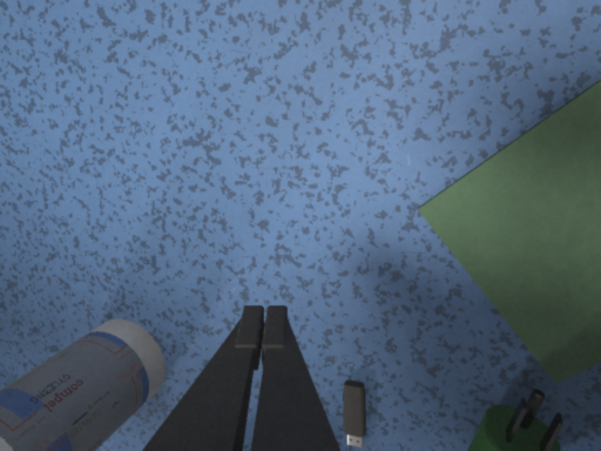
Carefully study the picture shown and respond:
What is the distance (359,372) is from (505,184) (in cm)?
10.9

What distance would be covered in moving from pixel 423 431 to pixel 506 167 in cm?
12.8

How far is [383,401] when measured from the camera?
22.5cm

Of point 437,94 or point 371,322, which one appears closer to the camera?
point 437,94

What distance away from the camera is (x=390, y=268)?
0.674 feet

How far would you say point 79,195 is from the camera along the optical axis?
0.840 feet

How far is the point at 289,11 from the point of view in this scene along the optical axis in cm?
19.0

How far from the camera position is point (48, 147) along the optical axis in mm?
254

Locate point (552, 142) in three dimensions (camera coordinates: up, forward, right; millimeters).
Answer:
(29, 166, 87)

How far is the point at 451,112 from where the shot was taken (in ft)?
0.588

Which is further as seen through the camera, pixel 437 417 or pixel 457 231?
pixel 437 417

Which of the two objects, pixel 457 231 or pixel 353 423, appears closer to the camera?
pixel 457 231

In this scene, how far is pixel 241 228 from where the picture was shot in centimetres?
22.6

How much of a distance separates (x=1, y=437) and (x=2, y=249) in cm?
13.8

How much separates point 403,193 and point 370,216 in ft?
0.056

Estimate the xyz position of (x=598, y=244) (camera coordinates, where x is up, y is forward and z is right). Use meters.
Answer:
(-0.007, 0.170, 0.106)

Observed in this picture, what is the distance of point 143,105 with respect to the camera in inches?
8.89
